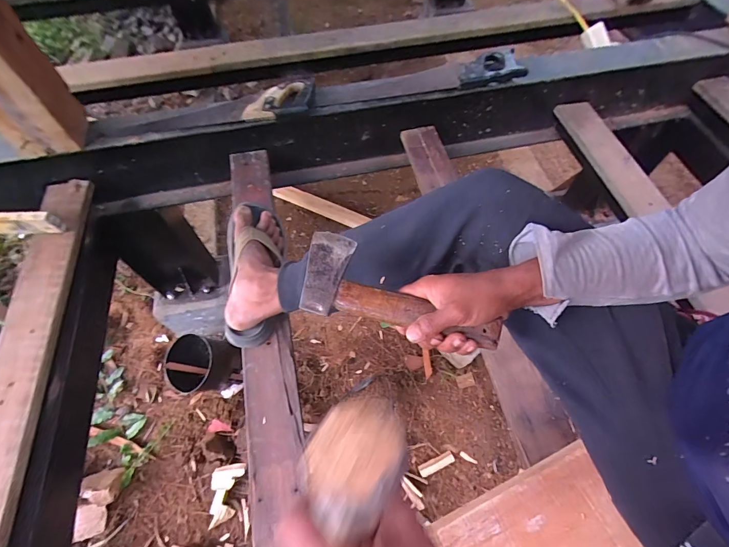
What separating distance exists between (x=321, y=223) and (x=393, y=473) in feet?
5.571

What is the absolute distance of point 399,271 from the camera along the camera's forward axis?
523 mm

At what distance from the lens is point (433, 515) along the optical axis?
3.854 ft

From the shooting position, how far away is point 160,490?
4.287 ft

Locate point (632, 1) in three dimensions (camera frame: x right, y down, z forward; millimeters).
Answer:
(755, -768, 1008)

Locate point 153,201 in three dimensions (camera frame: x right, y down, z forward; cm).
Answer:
(-56.6, -19.2, 95.7)

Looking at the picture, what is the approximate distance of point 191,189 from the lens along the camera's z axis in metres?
0.963

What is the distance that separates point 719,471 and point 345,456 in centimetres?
28.1

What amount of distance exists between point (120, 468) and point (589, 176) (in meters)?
2.134

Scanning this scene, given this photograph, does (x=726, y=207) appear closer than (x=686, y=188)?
Yes

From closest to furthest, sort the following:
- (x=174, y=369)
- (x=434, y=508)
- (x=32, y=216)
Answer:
(x=32, y=216) → (x=434, y=508) → (x=174, y=369)

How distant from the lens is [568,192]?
1.489 m

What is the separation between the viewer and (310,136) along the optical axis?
2.920 ft

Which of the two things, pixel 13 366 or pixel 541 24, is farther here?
pixel 541 24

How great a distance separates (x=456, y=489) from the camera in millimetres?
1204

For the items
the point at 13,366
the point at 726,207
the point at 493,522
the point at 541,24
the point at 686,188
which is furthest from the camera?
the point at 686,188

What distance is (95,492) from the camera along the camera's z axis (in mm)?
1216

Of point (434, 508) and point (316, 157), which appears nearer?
point (316, 157)

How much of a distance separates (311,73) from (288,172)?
328 millimetres

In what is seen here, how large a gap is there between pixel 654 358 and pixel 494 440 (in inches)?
39.28

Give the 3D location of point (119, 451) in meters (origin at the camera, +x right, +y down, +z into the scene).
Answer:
(-0.937, 0.678, 1.368)

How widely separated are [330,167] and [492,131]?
470mm

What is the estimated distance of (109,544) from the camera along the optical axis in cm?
120.9
